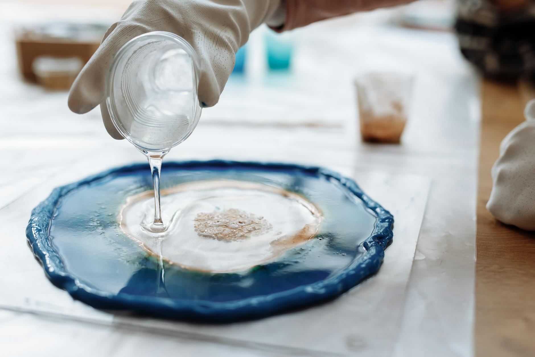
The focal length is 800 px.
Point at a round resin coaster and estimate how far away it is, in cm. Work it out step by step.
Position in the image: (211, 238)
Edges: (31, 243), (390, 235)
Size in pixels = sqrt((390 - 31)^2 + (243 - 235)^2) = 359 px
Physical size: about 24.0 cm
Depth = focal length * physical size / size in pixels = 800 * 24.0 / 359 = 53.5 cm
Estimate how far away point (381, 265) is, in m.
0.519
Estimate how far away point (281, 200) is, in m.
0.605
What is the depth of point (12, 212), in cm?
57.6
